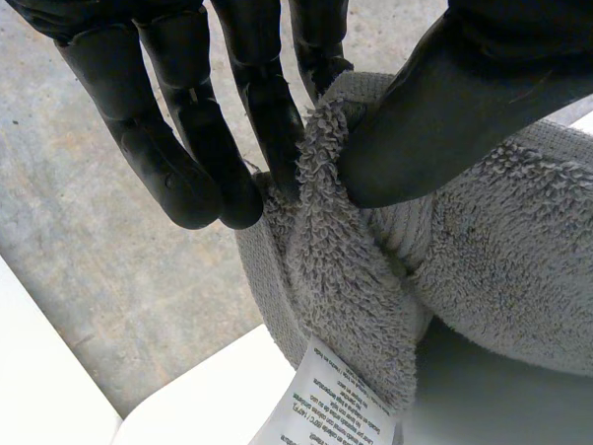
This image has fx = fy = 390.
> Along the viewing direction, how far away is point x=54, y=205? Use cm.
59.7 centimeters.
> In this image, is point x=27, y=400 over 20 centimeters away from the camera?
Yes.
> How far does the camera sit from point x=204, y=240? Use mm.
642 millimeters.
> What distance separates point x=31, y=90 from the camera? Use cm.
58.2 centimeters.
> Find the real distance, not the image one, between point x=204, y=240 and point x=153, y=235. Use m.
0.081 meters.
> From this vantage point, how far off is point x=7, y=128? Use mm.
579 millimeters.
